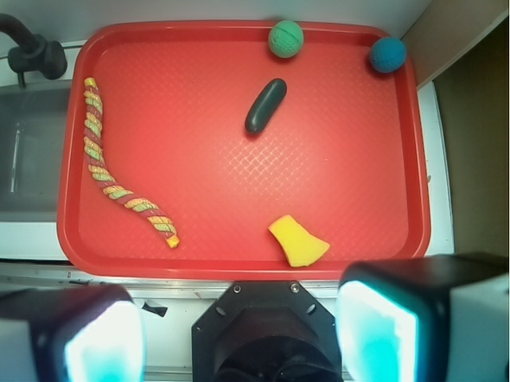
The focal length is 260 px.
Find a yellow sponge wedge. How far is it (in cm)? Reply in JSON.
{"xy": [296, 241], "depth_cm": 25.8}
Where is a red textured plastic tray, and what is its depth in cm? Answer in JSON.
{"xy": [240, 231], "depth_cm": 28.6}
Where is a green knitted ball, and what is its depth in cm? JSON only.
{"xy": [286, 38], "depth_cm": 28.2}
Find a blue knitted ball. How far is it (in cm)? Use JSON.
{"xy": [388, 54], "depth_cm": 27.9}
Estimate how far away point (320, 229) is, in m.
0.287
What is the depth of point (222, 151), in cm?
29.4
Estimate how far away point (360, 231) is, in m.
0.287
